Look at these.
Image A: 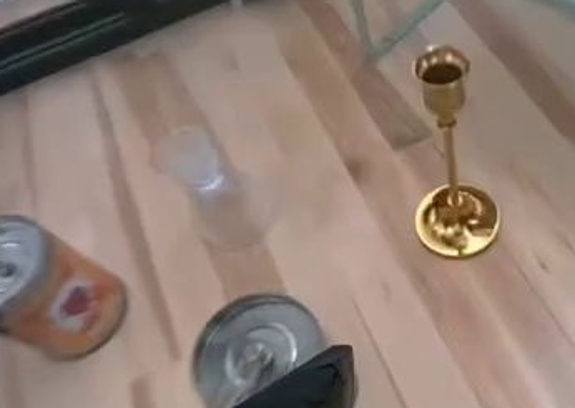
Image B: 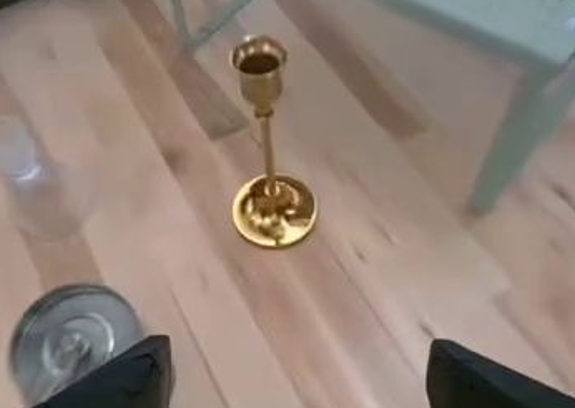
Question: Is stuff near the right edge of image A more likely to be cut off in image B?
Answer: no

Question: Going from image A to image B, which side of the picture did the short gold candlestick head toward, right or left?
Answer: left

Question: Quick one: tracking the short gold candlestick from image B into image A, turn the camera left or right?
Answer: right

